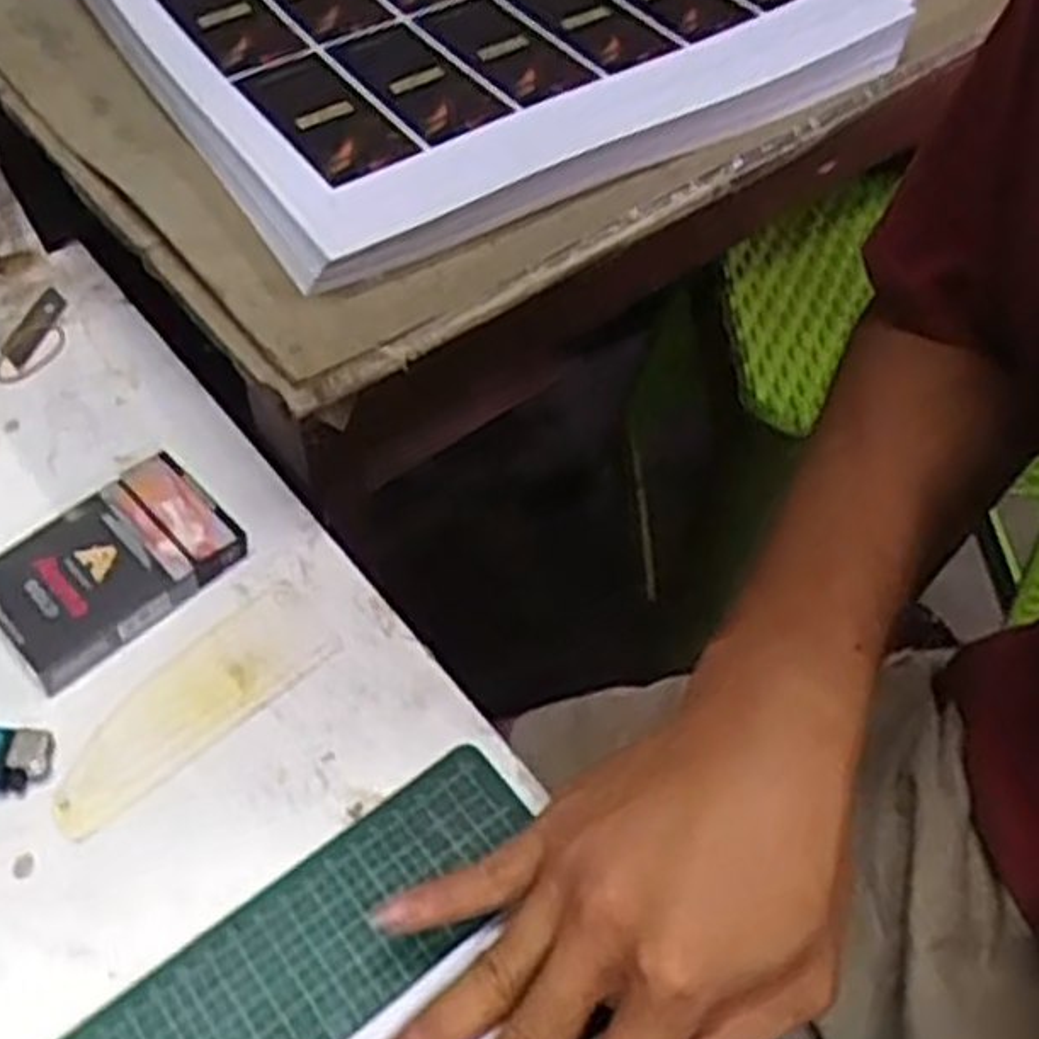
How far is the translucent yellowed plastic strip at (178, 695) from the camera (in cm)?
46.5
